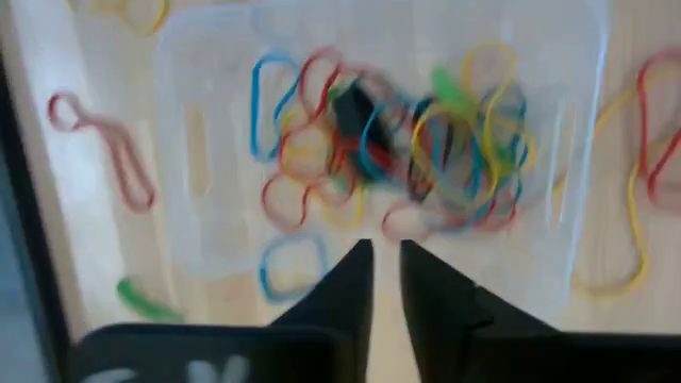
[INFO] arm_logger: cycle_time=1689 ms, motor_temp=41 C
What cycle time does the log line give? The log line gives a cycle time of 1689 ms.
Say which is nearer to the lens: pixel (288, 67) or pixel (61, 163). pixel (288, 67)
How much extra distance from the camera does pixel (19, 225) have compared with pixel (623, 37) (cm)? 15.5
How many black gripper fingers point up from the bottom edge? Two
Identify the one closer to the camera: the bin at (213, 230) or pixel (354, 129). pixel (354, 129)
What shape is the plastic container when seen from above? Rectangular with rounded corners
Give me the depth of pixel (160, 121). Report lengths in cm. 27.8
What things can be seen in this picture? Rubber bands, a clear plastic bin, dark and green objects, black gripper
